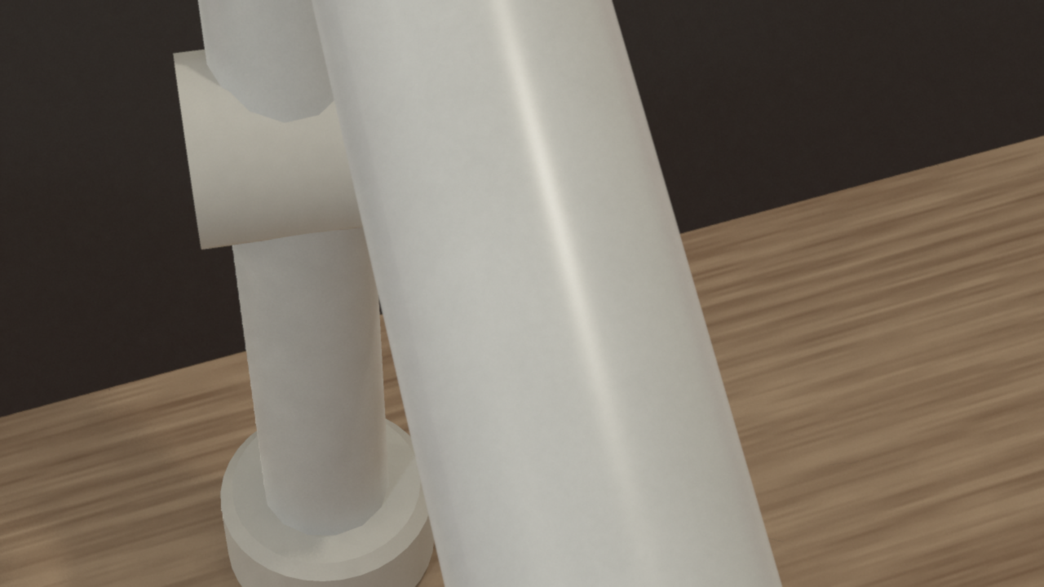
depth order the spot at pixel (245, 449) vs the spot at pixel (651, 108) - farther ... The spot at pixel (651, 108).
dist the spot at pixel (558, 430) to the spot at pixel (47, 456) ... 52cm.
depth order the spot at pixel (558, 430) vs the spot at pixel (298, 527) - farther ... The spot at pixel (298, 527).
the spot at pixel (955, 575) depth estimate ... 72cm.
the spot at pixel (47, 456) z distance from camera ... 75cm.
